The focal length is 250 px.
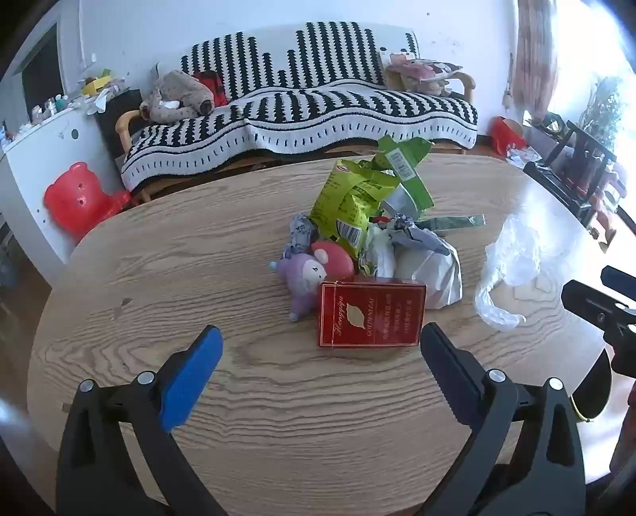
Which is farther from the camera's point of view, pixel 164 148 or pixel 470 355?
pixel 164 148

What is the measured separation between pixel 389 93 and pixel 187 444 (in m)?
1.22

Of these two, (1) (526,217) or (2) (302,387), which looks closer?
(2) (302,387)

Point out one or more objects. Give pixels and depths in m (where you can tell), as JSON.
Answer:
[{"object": "red cigarette pack", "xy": [371, 314], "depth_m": 0.191}, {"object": "wooden worktop", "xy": [278, 416], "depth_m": 0.167}, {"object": "green snack wrapper", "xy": [349, 199], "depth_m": 0.211}, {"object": "clear plastic bag", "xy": [512, 261]}, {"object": "small purple plush toy", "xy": [304, 279], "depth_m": 0.220}]

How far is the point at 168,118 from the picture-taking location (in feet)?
2.66

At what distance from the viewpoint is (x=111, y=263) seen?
1.007ft

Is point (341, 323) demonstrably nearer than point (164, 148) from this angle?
Yes

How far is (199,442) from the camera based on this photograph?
5.73 inches

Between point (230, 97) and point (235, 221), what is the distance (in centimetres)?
113.3

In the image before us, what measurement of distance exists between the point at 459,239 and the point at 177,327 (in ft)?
1.20

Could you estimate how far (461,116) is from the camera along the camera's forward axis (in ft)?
2.73

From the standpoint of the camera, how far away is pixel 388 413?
16.2 cm

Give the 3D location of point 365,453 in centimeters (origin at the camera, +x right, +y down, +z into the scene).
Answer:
(3.6, 15.0, 14.0)

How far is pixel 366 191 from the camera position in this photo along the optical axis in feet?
0.68

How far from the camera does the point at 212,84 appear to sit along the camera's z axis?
0.94 metres

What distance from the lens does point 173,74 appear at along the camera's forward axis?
815 mm

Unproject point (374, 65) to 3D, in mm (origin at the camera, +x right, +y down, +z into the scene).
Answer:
(319, -1112, 1060)

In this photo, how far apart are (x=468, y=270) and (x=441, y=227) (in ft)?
0.30
